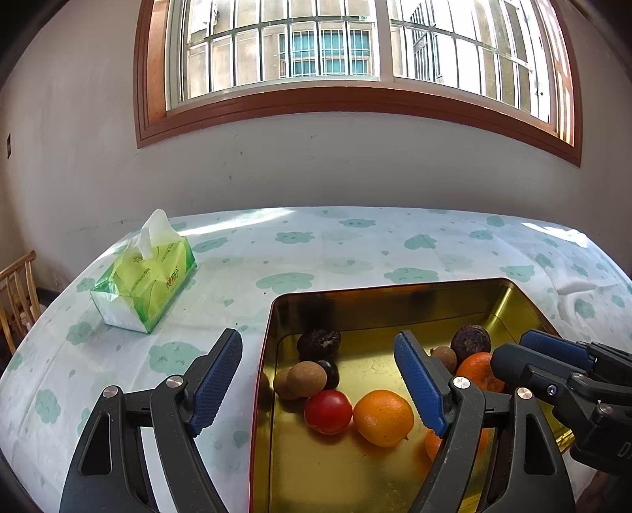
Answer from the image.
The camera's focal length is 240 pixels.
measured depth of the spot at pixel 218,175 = 0.60 meters
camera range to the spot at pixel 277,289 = 0.28 meters
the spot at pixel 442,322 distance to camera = 0.22 meters
